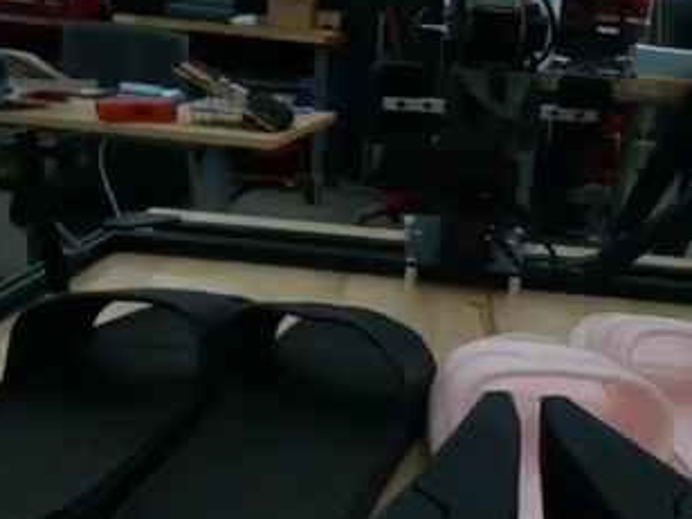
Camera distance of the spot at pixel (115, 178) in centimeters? 251.5 cm
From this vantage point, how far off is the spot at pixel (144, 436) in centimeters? 32.6 cm
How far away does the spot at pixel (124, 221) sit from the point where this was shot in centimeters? 84.6 cm
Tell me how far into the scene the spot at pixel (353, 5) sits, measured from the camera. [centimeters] 493.0 cm
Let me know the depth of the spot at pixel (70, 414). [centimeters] 33.8 cm
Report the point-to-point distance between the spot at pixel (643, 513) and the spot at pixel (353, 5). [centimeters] 514.9 cm
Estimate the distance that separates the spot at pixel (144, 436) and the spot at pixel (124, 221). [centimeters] 55.4 cm
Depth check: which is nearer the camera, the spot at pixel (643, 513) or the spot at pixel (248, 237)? the spot at pixel (643, 513)
